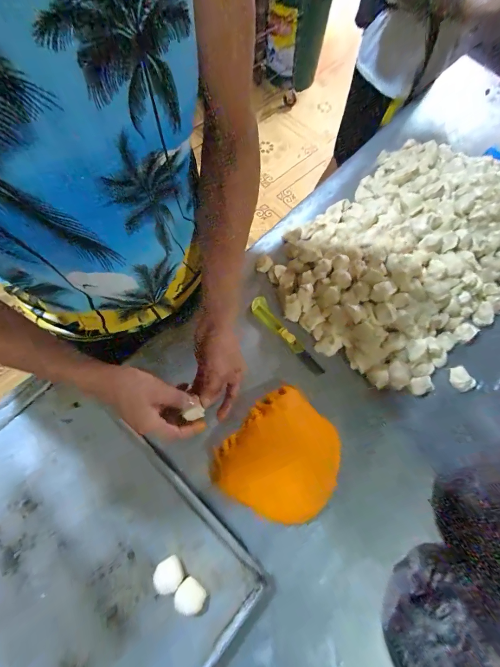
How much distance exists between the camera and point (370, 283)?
481mm

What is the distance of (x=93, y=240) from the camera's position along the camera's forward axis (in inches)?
11.16

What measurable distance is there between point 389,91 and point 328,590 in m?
1.10

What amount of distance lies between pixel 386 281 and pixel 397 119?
56.2 cm

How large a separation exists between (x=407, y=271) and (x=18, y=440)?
692mm

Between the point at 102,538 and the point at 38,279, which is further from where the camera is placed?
the point at 102,538

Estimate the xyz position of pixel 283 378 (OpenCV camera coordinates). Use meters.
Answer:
(0.058, 0.079, 0.490)

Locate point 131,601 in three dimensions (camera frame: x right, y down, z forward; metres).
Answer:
(-0.154, 0.348, 0.361)

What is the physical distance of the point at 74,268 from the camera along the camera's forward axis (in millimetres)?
319

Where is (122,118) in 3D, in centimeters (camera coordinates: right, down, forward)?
(-10.4, -17.5, 22.7)

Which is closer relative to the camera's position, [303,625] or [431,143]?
[303,625]

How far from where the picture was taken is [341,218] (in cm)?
59.7

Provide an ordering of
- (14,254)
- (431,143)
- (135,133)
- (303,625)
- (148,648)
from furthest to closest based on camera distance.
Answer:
(431,143) → (303,625) → (148,648) → (14,254) → (135,133)

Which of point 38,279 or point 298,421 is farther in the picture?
point 298,421

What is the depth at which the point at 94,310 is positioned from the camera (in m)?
0.42

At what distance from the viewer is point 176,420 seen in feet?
1.27

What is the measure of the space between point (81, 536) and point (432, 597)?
19.39 inches

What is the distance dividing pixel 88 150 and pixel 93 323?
275mm

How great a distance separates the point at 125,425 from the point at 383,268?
1.696ft

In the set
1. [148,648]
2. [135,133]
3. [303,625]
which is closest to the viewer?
[135,133]

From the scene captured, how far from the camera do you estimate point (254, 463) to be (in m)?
0.45

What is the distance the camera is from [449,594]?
0.38m

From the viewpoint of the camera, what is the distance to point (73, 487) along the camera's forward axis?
1.368ft
